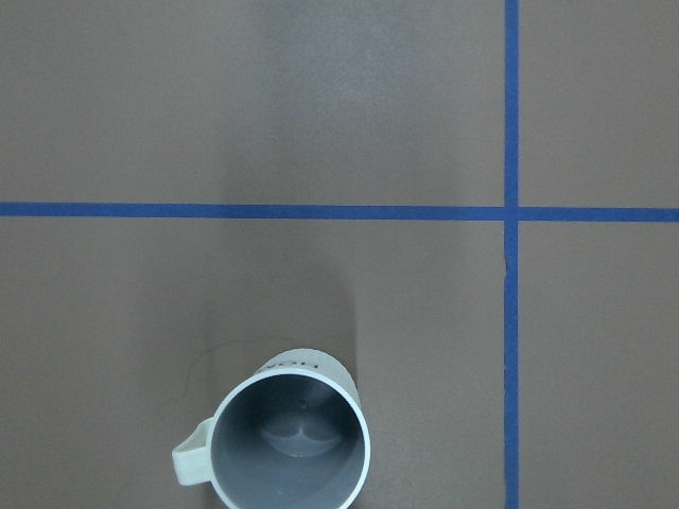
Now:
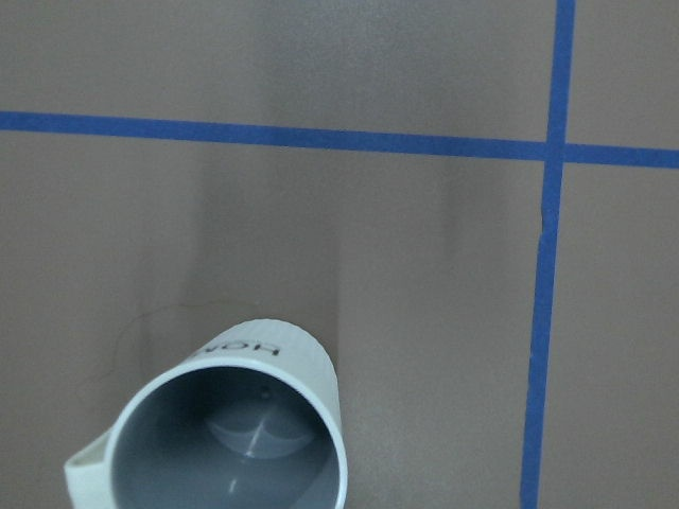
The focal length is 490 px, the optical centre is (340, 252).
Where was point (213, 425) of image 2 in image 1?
[264, 433]
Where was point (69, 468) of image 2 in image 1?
[176, 453]
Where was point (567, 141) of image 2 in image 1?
[519, 205]
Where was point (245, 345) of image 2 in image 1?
[294, 362]
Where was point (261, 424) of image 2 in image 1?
[300, 430]
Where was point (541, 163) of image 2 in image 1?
[501, 222]
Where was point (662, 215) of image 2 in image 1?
[596, 256]
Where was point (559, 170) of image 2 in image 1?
[516, 226]
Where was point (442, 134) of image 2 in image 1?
[426, 204]
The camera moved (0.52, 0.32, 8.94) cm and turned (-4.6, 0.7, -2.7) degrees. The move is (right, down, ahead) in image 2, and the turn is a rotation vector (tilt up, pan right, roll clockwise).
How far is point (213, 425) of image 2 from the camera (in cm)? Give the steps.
In image 1: (264, 433)
Lens distortion: small
Without the rotation = (264, 433) rotated by (4.6, -0.7, 2.7) degrees = (253, 386)
Shift in x = 253 - 213 = 40 px
Pixels from centre = 253 - 340 = -87 px
Depth = (focal length * move right - pixels from centre * move ahead) / shift = (490 * 0.52 - (-87) * 8.94) / 40 = (254.8 - (-777.78)) / 40 = 1032.58 / 40 = 25.8 cm
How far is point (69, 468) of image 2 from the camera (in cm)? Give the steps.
In image 1: (176, 453)
Lens distortion: small
Without the rotation = (176, 453) rotated by (4.6, -0.7, 2.7) degrees = (166, 401)
Shift in x = 166 - 69 = 97 px
Pixels from centre = 166 - 340 = -174 px
Depth = (focal length * move right - pixels from centre * move ahead) / shift = (490 * 0.52 - (-174) * 8.94) / 97 = (254.8 - (-1555.56)) / 97 = 1810.36 / 97 = 18.7 cm
